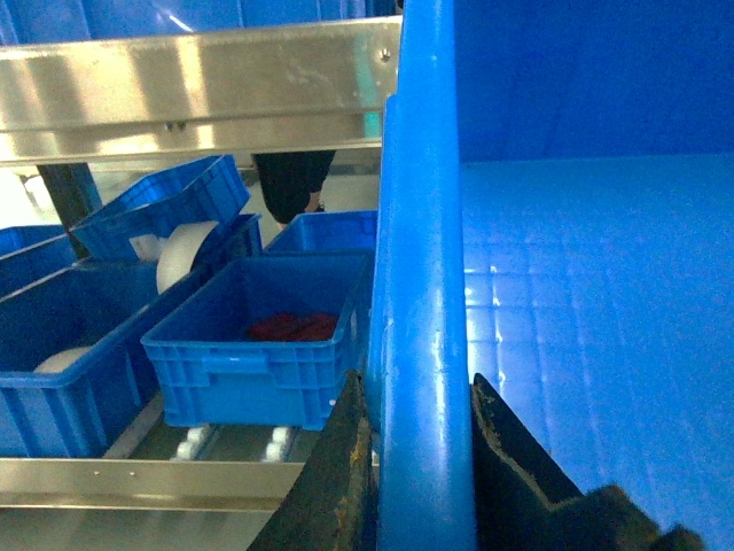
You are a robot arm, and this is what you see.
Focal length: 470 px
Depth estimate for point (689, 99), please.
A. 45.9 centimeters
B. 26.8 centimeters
B
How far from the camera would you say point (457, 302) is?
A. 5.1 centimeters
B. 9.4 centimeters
B
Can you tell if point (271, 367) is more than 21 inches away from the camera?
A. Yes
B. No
A
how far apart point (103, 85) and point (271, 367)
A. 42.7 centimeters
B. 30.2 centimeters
A
